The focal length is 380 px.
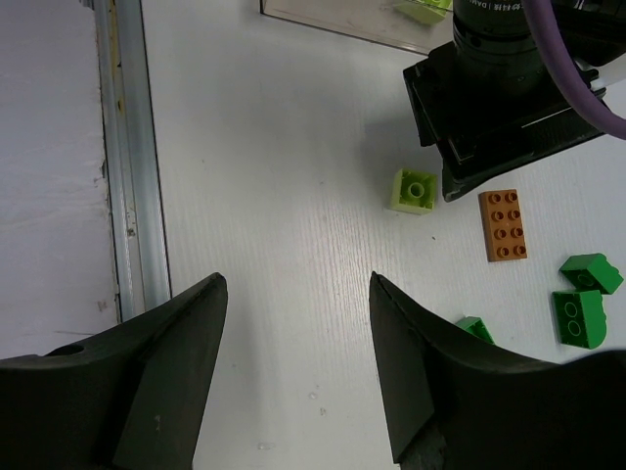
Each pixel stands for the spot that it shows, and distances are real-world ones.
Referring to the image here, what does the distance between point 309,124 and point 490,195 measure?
0.569ft

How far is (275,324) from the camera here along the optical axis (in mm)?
314

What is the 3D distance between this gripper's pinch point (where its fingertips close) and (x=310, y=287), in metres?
0.173

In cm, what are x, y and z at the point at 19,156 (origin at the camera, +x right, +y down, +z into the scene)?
(-23.4, -6.7, 30.1)

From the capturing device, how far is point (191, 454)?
4.33 inches

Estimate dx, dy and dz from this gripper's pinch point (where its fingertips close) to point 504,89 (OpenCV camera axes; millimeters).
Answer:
(113, -101, 62)

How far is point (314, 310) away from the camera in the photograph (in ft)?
1.048

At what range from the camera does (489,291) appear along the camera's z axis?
34.1cm

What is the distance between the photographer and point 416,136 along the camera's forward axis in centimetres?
35.0

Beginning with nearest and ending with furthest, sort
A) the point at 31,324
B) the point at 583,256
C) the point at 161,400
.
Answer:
1. the point at 161,400
2. the point at 31,324
3. the point at 583,256

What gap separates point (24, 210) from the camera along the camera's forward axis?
296 millimetres

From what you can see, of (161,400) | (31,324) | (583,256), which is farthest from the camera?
(583,256)

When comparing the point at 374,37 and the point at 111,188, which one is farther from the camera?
the point at 374,37

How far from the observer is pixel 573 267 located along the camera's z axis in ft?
1.104

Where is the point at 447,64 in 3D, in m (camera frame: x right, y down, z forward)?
(0.086, -0.113, 0.244)

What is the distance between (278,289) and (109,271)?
134 mm

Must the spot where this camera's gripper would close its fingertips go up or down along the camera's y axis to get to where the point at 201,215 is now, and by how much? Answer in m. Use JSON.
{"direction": "up", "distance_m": 0.037}

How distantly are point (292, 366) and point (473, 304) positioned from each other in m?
0.167

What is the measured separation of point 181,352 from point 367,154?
277 millimetres

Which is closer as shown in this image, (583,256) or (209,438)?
(209,438)

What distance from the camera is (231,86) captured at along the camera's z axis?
33.4cm

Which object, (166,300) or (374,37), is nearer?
(166,300)

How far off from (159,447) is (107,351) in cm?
2.9

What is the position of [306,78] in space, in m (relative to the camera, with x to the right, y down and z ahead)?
(-0.006, -0.146, 0.344)

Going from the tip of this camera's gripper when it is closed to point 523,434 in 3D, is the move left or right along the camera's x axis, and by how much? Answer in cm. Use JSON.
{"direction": "right", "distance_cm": 3.3}

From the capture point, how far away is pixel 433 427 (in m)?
0.073

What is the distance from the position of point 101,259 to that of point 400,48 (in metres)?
0.322
